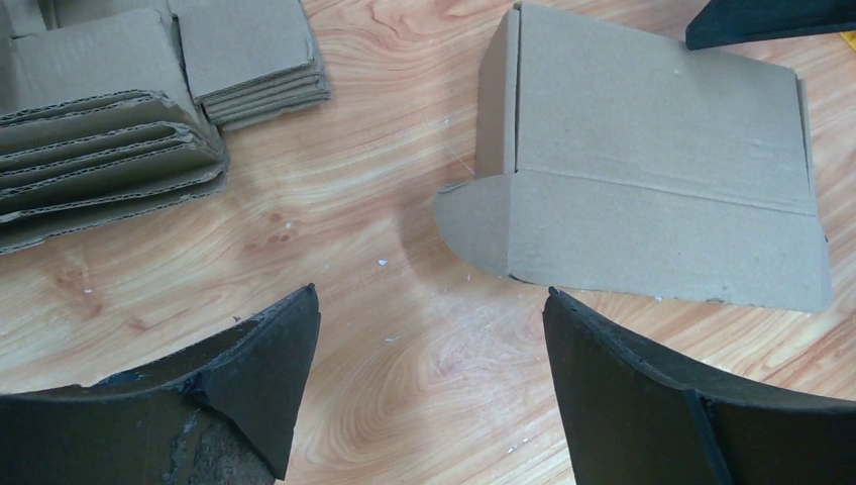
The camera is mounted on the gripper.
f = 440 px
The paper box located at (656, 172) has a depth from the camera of 8.3 inches.
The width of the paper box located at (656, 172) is 7.4 inches.
